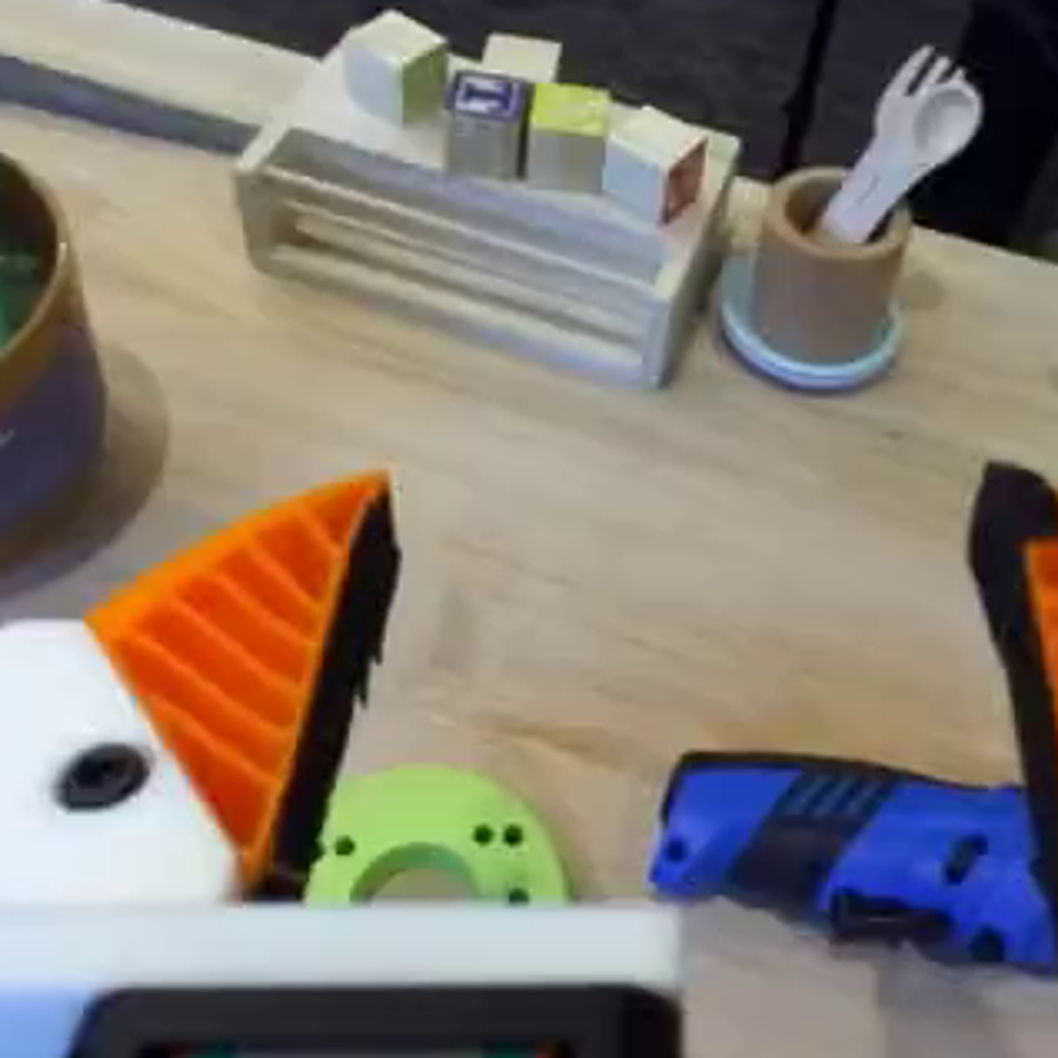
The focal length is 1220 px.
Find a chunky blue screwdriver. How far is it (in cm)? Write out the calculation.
Location: (860, 856)
Opposite edges: (852, 938), (877, 767)
Size in the image = sqrt((877 - 852)^2 + (938 - 767)^2) = 173 px
Actual size: about 4.9 cm
Distance = focal length * actual size / size in the image = 1220 * 4.9 / 173 = 34.6 cm
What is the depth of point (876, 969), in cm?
36.6
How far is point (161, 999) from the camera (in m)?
0.094
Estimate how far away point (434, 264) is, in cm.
51.0
